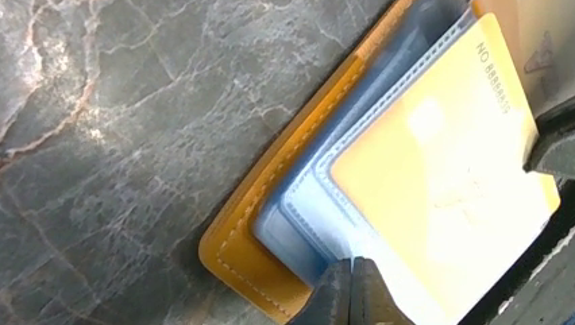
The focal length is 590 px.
1. Measure the spot at pixel [205, 86] to the spot at pixel [404, 149], straight line.
a. 52 mm
b. 83 mm
a.
2. If you measured straight from the spot at pixel [508, 89] to the spot at pixel [308, 202] with a ruler, what would you get?
a. 64 mm
b. 29 mm
a.
3. Estimate how far the spot at pixel [319, 95] lies from the spot at pixel [309, 8] in the physical scene. Use millimetres.
19 mm.
4. depth of the spot at pixel [319, 95]
a. 133 mm
b. 78 mm
c. 45 mm
d. 27 mm
a.
5. How far does the camera sit from the spot at pixel [205, 86]?
a. 79 mm
b. 116 mm
b.
6. what depth is the spot at pixel [309, 8] at
a. 715 mm
b. 126 mm
c. 400 mm
d. 224 mm
b.
7. Which object, the spot at pixel [311, 31] or the spot at pixel [508, 89], has more distance to the camera?
a. the spot at pixel [508, 89]
b. the spot at pixel [311, 31]
a.
8. Estimate the distance between the camera and the spot at pixel [308, 202].
a. 132 mm
b. 379 mm
c. 77 mm
d. 223 mm
a.
